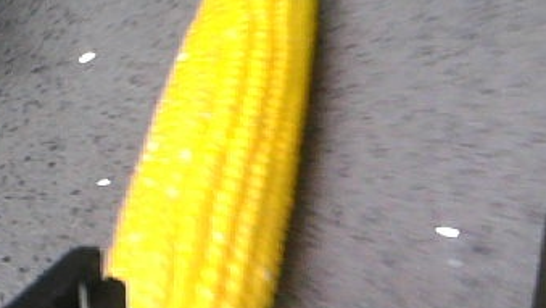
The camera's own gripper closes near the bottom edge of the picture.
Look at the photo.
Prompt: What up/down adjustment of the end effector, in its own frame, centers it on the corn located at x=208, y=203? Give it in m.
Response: down by 0.047

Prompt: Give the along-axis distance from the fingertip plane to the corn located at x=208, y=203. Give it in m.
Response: 0.113

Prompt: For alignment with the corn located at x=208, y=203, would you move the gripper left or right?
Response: left

